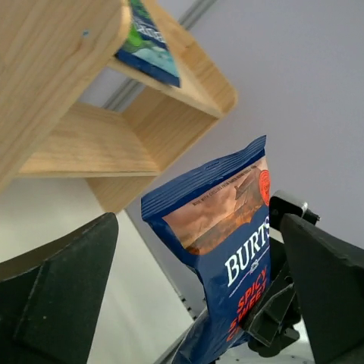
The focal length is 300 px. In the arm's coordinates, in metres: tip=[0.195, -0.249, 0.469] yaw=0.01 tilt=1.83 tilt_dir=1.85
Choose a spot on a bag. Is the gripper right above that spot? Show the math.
Bag: pixel (223, 228)
Going straight down, the gripper lands at: (174, 243)
Offset right in the picture: about 0.025 m
Offset up in the picture: about 0.027 m
Picture right, in the arm's axes = (cos(yaw), sin(yaw)) = (cos(0.01), sin(0.01)) = (1.000, 0.010)
Picture up, in the arm's axes = (-sin(yaw), cos(yaw)) = (-0.010, 1.000)
Move = offset right * picture right + offset up * picture up = 0.025 * (1.000, 0.010) + 0.027 * (-0.010, 1.000) = (0.025, 0.027) m
New position = tip + move = (0.195, -0.249) + (0.025, 0.027) = (0.220, -0.222) m
Length of the move = sqrt(0.025^2 + 0.027^2) = 0.037 m
Lined up (within 0.02 m)? 0.037 >= 0.02, so no
